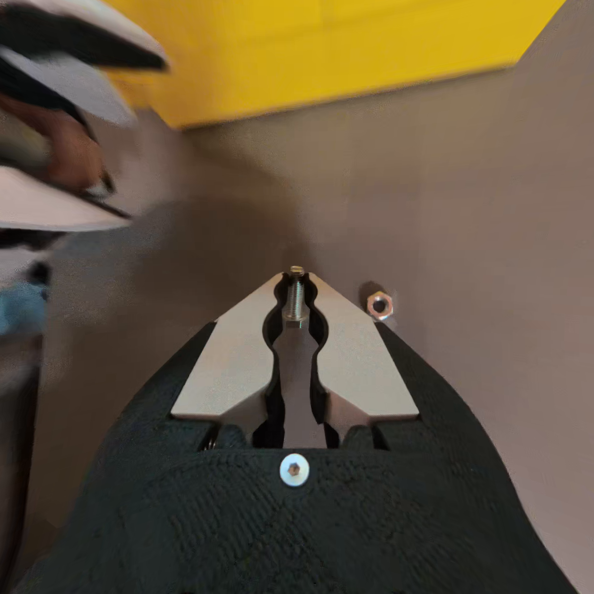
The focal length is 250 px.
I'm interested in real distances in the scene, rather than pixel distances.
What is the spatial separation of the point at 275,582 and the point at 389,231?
7.08 inches

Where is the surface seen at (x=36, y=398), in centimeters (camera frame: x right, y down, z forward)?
(-21.2, 8.3, 20.3)

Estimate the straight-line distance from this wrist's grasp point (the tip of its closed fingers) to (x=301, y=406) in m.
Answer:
0.089

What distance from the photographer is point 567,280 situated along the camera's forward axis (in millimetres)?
156

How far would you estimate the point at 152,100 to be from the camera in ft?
0.595

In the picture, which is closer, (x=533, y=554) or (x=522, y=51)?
(x=533, y=554)

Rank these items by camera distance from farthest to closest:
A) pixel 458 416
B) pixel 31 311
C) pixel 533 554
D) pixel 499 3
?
pixel 31 311 → pixel 499 3 → pixel 458 416 → pixel 533 554

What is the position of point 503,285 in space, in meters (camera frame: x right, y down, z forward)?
(0.134, -0.007, 0.162)

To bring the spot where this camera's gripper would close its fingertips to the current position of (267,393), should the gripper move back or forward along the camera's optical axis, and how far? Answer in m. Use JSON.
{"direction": "back", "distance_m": 0.082}

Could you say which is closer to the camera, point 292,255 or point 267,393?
point 267,393

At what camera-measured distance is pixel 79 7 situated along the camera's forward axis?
2.58 inches

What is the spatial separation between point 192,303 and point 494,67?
281 millimetres

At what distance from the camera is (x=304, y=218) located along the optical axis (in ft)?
0.618

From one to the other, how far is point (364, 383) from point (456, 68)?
23.1 centimetres

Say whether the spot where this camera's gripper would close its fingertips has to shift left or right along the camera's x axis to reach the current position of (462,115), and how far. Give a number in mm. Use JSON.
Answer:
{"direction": "right", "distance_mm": 119}

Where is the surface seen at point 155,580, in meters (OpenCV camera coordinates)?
(-0.021, 0.043, 0.038)

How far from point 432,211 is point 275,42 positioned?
144mm

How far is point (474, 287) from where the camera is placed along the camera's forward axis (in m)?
0.164

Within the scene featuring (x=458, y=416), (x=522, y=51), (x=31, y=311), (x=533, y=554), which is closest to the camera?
(x=533, y=554)

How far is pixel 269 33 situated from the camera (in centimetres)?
14.4

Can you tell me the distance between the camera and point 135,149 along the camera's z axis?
0.219m

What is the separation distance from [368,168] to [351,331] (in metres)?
0.147

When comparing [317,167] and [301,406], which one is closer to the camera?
[301,406]

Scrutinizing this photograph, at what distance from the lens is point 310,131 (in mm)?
196

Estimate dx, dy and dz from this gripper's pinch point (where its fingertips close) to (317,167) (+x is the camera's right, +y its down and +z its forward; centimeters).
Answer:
(1.6, -8.7, 3.8)

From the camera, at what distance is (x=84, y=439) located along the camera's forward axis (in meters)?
0.190

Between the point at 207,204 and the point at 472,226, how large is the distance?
0.646ft
